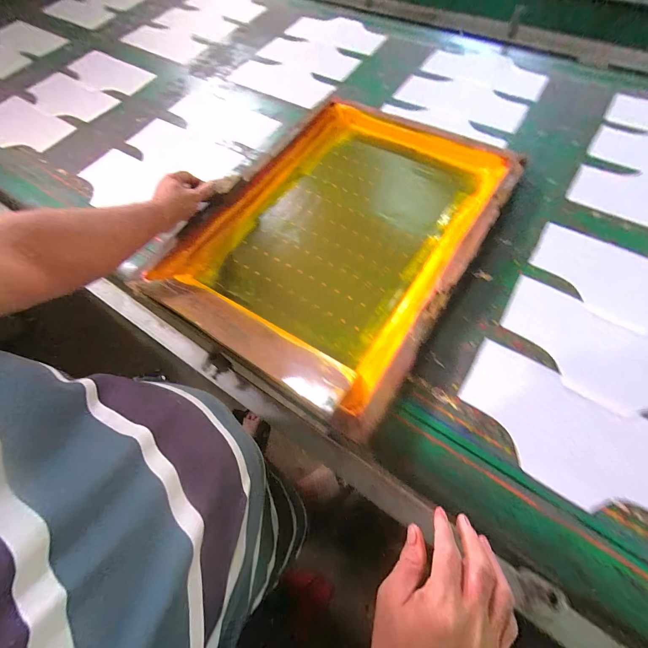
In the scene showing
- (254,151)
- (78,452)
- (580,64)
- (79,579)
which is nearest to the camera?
(79,579)

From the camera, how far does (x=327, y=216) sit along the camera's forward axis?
25.64 inches

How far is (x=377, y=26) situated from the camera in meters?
1.120

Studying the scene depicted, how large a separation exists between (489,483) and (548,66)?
1.241 m

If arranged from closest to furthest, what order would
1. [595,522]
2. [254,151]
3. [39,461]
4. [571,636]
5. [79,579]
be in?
[79,579], [39,461], [571,636], [595,522], [254,151]

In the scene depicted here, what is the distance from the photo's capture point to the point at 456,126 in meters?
0.773

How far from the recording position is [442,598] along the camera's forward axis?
0.788ft

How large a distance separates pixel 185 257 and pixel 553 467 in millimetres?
739

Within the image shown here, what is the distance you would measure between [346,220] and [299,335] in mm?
286

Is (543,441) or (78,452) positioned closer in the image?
(78,452)

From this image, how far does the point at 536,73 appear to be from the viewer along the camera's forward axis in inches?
35.02

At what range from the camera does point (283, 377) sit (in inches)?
16.79

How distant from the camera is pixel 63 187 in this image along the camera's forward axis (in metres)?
0.782

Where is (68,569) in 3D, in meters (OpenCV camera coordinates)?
(-0.146, 0.140, 0.167)

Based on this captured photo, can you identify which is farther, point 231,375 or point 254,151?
point 254,151

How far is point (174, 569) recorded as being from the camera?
0.207 meters

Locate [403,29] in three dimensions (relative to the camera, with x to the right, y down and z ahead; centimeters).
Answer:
(27.9, -102.8, 101.7)

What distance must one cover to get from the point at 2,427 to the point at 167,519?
127 mm

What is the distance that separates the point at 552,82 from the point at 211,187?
1041 millimetres

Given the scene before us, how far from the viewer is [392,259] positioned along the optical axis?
598 mm

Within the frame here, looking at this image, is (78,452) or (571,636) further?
(571,636)

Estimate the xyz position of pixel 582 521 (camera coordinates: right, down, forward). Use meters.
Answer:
(0.353, 0.270, 0.398)

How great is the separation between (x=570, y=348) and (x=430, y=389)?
25.3 centimetres
